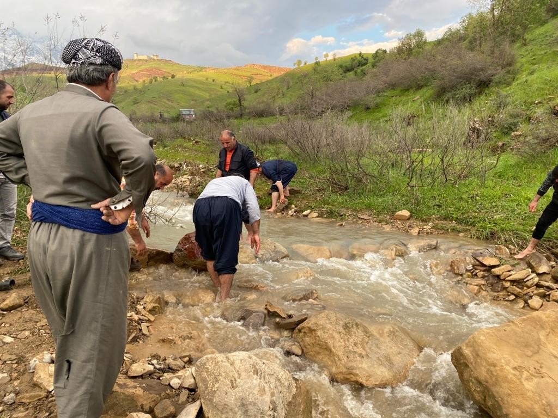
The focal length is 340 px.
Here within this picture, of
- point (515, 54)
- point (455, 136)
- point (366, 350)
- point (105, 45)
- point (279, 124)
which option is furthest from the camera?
point (515, 54)

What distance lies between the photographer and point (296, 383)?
2.52m

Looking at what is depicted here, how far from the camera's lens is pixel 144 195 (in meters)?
1.62

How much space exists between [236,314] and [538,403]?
8.95 ft

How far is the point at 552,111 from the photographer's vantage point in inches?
425

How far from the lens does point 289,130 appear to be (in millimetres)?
11562

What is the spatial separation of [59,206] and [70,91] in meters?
0.55

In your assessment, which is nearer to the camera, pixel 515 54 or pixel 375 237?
pixel 375 237

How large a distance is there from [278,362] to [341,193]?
696cm

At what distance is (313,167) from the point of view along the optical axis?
11094 mm

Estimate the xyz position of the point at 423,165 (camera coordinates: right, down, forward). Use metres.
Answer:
(3.88, -1.18, 9.04)

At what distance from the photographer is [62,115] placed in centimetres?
152

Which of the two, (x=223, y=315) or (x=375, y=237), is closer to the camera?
(x=223, y=315)

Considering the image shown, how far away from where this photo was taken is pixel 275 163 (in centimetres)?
789

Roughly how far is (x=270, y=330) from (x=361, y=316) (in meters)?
1.10

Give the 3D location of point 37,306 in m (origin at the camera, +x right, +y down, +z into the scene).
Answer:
(-2.36, 0.95, 3.28)

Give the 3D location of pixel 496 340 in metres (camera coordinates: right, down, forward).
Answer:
(1.60, 0.97, 2.48)

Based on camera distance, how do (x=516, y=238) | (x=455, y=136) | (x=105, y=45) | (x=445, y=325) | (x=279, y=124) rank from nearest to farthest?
(x=105, y=45) → (x=445, y=325) → (x=516, y=238) → (x=455, y=136) → (x=279, y=124)

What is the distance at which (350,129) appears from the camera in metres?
10.0

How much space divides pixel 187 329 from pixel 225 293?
65cm

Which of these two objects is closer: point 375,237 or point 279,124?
point 375,237

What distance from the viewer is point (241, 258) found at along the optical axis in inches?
216

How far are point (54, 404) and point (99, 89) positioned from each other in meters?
1.96
